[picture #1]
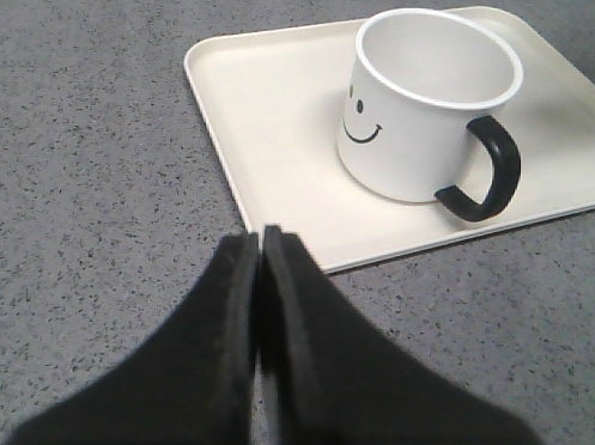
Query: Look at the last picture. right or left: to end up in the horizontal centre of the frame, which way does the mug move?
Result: left
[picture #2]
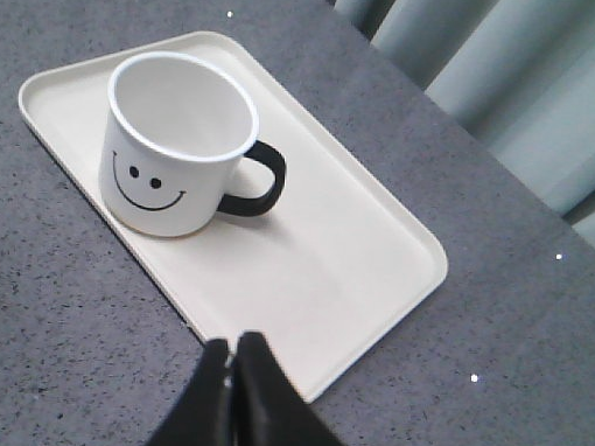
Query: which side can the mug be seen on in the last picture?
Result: left
